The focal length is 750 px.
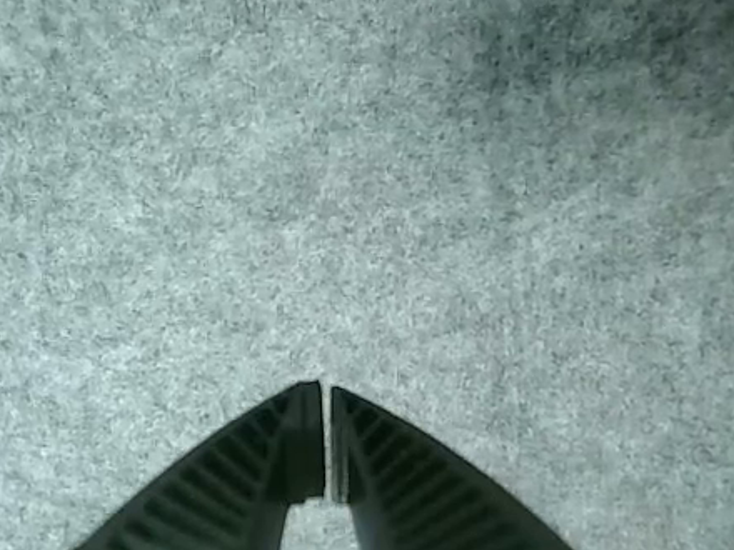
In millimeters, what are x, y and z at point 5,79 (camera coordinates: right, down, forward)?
(-103, -56, 216)

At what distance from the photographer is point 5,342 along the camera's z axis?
238mm

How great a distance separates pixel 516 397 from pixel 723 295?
0.062m

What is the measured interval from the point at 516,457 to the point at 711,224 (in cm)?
8.5

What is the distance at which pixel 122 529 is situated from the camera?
95mm

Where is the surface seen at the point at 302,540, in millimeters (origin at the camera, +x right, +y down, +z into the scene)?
(-21, 85, 242)

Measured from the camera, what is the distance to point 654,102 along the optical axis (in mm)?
193

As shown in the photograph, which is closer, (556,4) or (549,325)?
(556,4)

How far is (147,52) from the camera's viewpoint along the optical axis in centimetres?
20.8

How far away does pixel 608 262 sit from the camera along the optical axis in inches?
8.07

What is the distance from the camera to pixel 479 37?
0.195 meters

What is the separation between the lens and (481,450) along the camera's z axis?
225 millimetres

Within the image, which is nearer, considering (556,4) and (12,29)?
(556,4)

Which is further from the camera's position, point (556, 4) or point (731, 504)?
point (731, 504)

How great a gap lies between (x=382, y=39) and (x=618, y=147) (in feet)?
0.223

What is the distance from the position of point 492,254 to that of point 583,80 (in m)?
0.051

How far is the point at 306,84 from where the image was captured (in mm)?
204

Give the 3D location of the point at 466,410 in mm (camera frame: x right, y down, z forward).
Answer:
(29, 40, 222)

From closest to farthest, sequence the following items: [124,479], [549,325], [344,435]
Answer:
[344,435], [549,325], [124,479]

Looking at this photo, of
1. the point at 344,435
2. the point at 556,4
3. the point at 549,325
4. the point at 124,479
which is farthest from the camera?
the point at 124,479

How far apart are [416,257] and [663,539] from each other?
0.110m

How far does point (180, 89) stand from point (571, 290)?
0.122 metres

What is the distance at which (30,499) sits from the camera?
252mm
